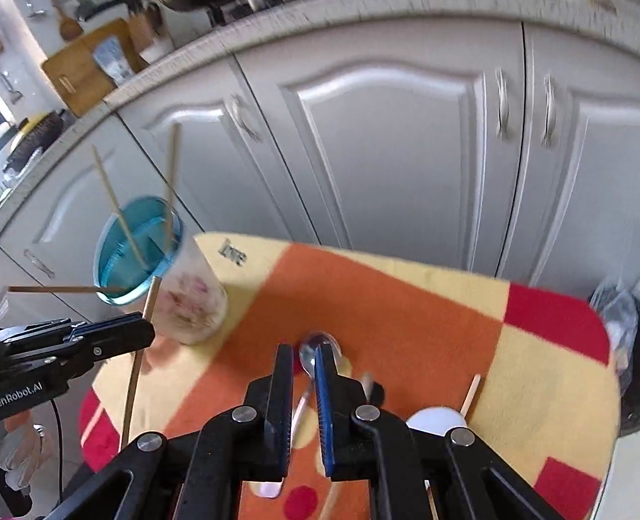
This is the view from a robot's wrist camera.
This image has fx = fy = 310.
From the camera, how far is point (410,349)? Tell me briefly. Somewhere near 258 mm.
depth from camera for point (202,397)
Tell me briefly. 280 mm.
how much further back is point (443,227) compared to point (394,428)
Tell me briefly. Around 504 mm deeper.
